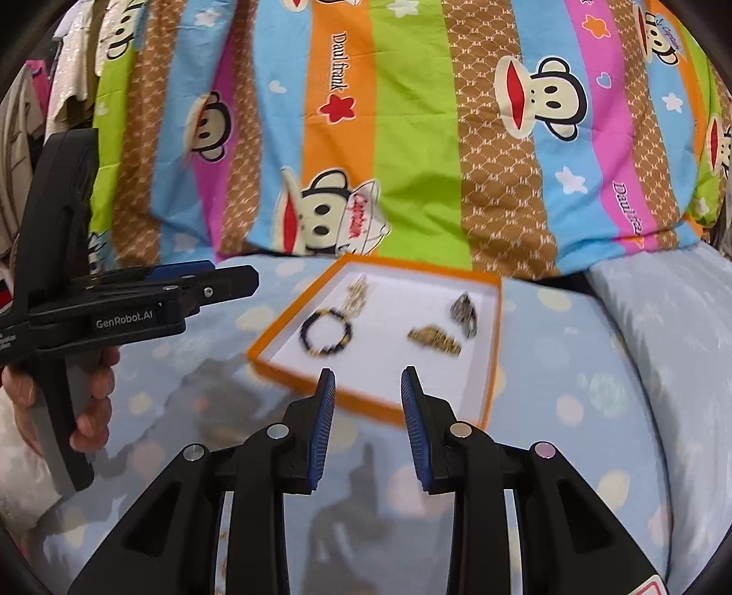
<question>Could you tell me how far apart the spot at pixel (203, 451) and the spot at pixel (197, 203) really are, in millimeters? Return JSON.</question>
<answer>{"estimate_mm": 660}</answer>
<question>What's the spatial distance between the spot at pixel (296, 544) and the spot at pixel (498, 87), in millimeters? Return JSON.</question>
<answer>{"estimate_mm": 663}</answer>
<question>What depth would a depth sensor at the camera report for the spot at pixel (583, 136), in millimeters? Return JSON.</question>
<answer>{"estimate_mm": 339}</answer>
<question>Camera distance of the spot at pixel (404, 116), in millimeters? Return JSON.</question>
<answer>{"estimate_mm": 416}</answer>
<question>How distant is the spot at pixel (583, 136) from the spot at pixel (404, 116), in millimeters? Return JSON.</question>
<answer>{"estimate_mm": 346}</answer>
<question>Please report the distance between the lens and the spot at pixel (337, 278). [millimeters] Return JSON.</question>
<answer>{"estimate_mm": 367}</answer>
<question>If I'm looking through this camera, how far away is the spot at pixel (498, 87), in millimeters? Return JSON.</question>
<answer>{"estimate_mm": 358}</answer>
